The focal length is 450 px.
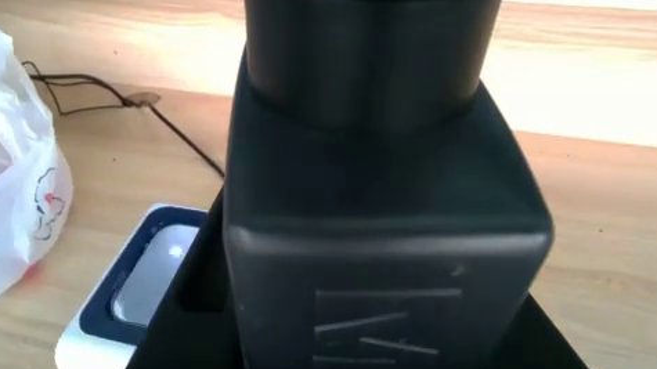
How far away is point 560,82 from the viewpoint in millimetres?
459

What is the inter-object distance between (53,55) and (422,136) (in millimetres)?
648

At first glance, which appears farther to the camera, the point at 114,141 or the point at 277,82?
the point at 114,141

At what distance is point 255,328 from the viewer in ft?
0.198

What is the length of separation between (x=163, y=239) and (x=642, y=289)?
1.053 feet

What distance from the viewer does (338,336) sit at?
0.062m

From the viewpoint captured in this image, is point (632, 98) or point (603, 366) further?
point (632, 98)

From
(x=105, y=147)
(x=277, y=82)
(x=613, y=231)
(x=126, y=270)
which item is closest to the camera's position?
(x=277, y=82)

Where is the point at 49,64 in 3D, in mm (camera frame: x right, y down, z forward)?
(-372, -160, 574)

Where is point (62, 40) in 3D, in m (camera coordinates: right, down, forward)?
(-0.339, -0.183, 0.552)

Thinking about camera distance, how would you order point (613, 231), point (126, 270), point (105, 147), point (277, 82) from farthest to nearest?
point (105, 147), point (613, 231), point (126, 270), point (277, 82)

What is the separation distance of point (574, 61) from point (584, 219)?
0.526ft

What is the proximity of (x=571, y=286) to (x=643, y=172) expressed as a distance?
0.195 m

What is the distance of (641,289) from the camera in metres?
0.322

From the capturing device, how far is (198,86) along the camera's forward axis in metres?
0.551

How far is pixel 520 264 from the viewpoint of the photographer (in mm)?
55

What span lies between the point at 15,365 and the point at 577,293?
0.359 meters

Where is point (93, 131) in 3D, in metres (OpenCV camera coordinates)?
(-0.255, -0.056, 0.471)

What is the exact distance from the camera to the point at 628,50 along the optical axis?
431mm

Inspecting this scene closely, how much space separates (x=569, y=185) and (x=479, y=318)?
410 mm

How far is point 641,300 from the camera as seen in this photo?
12.37 inches

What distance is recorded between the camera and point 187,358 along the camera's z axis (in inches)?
2.77
